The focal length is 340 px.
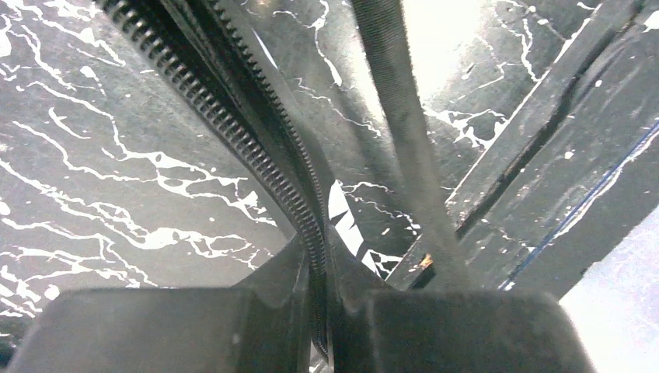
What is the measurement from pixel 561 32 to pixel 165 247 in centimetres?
31.6

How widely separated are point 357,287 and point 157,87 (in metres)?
0.20

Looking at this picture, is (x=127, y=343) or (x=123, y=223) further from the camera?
(x=123, y=223)

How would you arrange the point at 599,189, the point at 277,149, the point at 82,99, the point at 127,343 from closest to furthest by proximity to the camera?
1. the point at 127,343
2. the point at 277,149
3. the point at 82,99
4. the point at 599,189

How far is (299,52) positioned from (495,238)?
21.3 cm

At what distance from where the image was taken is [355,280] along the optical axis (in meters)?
0.08

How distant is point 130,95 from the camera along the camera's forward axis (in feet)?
0.70

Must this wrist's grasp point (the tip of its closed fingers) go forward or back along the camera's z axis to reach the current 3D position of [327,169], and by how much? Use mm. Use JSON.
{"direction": "forward", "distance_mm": 93}

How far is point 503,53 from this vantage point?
0.22 meters

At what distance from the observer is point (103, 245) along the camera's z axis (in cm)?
25.3

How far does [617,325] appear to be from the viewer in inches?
12.65

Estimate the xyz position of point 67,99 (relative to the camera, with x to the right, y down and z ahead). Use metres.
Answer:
(-0.163, -0.058, 0.213)

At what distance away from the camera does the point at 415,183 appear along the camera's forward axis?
0.826ft

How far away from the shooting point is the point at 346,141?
0.24m

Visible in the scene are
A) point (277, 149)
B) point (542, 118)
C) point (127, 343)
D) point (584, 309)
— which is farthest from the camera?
point (584, 309)

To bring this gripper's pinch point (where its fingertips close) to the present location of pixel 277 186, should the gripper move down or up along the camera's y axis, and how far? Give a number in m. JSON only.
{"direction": "up", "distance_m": 0.019}

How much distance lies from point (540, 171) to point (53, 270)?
0.39 meters

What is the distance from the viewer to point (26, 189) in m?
0.23

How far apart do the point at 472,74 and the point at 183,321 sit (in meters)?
0.24

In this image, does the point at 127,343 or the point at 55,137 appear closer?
the point at 127,343

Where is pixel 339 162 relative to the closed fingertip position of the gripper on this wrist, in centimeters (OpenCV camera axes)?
(1.4, -3.8, 9.2)

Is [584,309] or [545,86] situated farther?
[584,309]

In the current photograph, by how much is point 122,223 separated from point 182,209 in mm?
46

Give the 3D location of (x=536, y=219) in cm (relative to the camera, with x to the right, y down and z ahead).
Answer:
(17.5, 2.4, 27.4)

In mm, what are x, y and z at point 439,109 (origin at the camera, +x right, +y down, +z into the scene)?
(80, -56, 232)

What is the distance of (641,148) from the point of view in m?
0.25

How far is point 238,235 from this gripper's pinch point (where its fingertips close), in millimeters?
126
